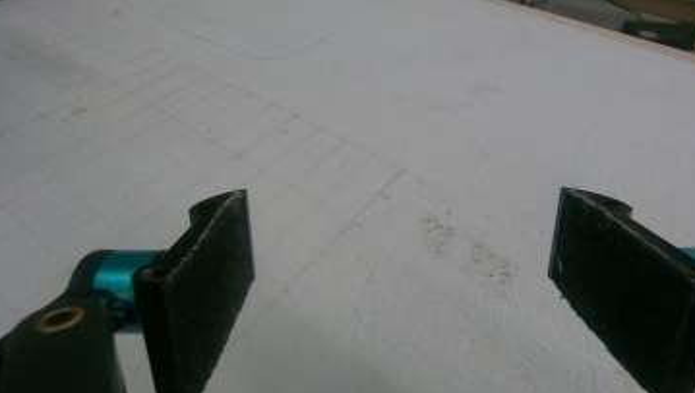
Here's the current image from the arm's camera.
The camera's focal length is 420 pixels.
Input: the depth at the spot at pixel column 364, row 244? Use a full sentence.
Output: From where the picture was taken, the spot at pixel column 364, row 244 is about 7.6 in away.
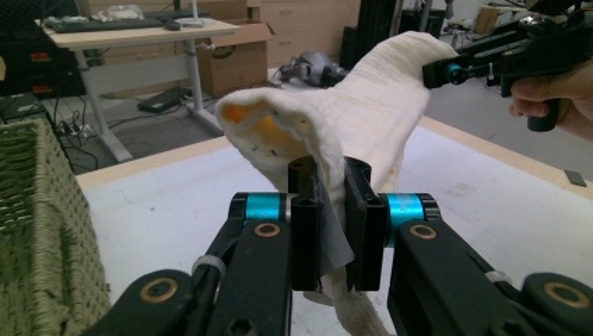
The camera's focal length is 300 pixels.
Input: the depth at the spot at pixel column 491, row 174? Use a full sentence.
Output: From where the picture was taken, the spot at pixel column 491, row 174 is about 18.9 in away.
